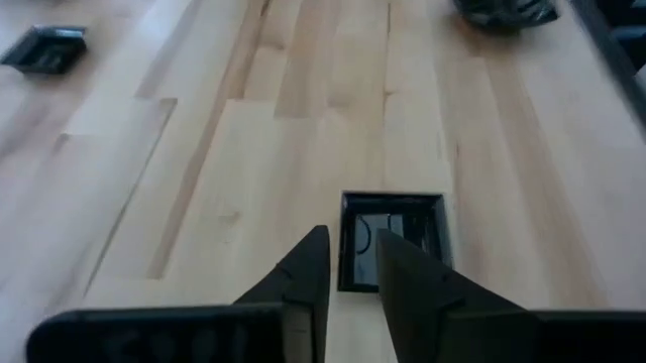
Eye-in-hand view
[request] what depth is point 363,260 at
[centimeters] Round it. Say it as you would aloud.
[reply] Eighteen centimetres
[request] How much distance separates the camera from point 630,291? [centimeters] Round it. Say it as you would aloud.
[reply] Eighteen centimetres
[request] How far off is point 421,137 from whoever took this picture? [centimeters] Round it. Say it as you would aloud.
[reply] Twenty-four centimetres
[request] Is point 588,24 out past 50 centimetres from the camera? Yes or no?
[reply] No
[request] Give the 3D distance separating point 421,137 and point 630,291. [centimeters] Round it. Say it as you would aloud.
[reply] Fifteen centimetres
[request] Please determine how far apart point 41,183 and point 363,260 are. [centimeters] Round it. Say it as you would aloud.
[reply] Twenty-four centimetres
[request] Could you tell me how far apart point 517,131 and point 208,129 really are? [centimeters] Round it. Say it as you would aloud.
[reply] Twenty-four centimetres
